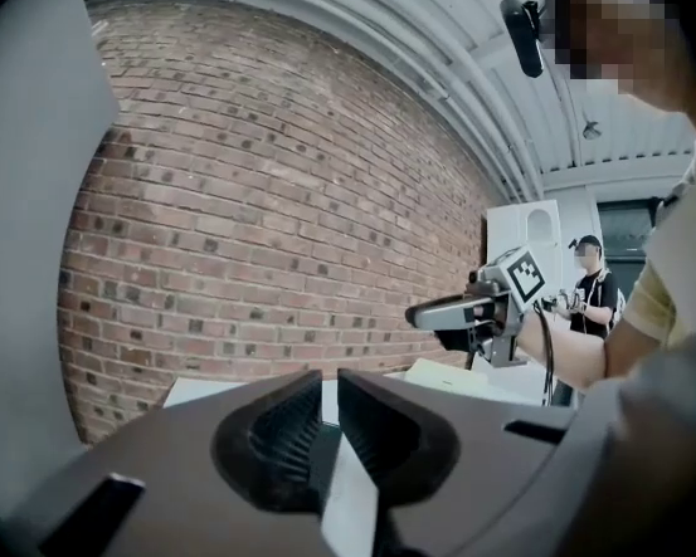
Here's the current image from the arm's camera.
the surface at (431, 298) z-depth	101.6 centimeters
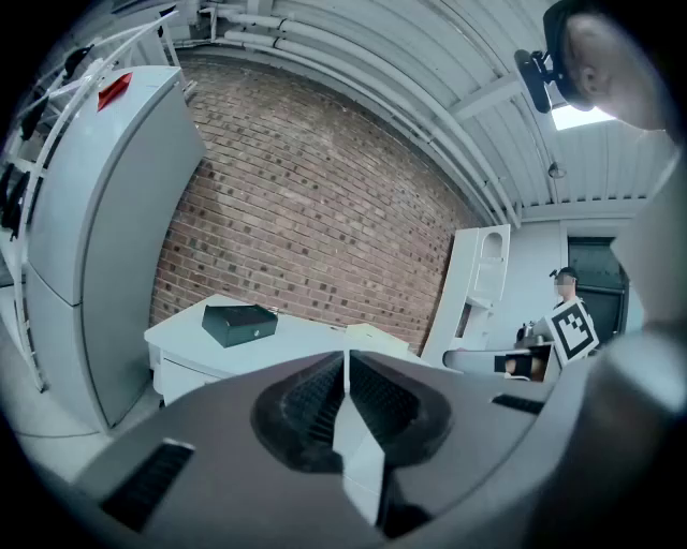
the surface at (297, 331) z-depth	75.2 centimeters
